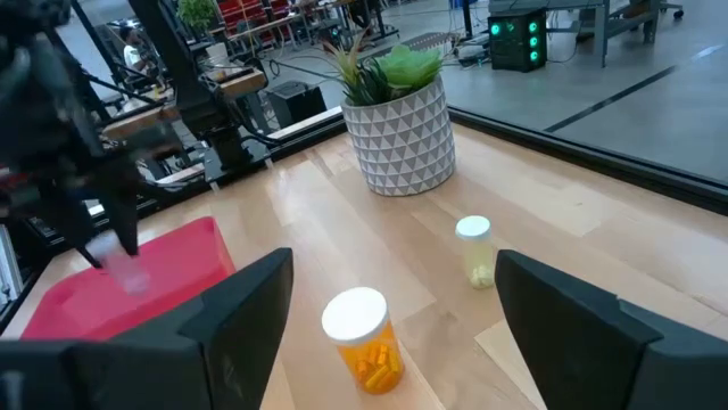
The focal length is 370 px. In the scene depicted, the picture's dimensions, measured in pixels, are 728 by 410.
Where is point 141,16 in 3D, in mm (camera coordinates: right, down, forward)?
(-331, -281, 545)

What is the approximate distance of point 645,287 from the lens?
27.2 cm

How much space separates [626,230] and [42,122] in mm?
489

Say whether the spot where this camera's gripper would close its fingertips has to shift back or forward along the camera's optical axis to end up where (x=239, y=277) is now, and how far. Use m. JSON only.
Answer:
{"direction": "back", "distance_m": 0.026}

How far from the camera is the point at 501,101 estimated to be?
10.855 ft

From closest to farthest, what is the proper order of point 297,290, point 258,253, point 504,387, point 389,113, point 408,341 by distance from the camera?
point 504,387, point 408,341, point 297,290, point 389,113, point 258,253

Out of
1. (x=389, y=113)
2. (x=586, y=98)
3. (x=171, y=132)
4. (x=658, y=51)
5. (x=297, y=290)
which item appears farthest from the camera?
(x=658, y=51)

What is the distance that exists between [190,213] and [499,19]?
3.955 m

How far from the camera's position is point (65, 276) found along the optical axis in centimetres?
56.1

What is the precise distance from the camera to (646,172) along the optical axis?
0.359 metres

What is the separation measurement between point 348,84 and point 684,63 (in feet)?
12.224

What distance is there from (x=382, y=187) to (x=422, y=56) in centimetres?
17.0

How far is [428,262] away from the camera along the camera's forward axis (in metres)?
0.363

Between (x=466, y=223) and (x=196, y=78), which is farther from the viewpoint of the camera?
(x=196, y=78)

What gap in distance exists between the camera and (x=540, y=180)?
429 mm

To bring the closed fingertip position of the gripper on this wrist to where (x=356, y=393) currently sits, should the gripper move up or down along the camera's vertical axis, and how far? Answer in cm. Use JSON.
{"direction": "down", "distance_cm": 12.0}

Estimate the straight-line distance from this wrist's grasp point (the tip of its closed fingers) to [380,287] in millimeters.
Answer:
251

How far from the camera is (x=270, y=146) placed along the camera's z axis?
77.6 cm

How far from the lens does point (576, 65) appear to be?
3.557 metres

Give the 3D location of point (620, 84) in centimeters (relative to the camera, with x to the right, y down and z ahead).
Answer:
(207.0, -94.9, 290.1)

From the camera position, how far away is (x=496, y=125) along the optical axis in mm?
560

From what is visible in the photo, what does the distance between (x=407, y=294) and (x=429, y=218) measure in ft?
0.390

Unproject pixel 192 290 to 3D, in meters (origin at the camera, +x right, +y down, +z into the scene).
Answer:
(-0.155, 0.080, 0.334)

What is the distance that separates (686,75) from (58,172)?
3.737 metres

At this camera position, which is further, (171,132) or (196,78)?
(196,78)

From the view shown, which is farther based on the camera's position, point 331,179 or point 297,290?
point 331,179

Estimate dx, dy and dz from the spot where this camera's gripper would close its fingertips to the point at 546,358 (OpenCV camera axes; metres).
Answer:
(0.031, 0.016, -0.027)
